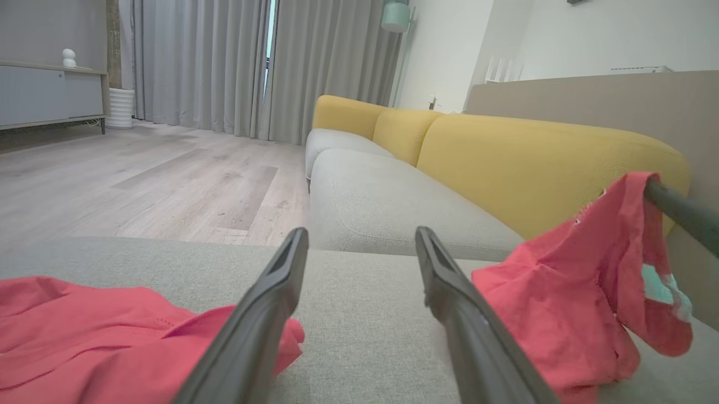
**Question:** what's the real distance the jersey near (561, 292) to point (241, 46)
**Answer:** About 3.649 m

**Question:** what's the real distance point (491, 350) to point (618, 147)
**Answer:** About 0.843 m

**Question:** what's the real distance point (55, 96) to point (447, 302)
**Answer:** About 2.620 m

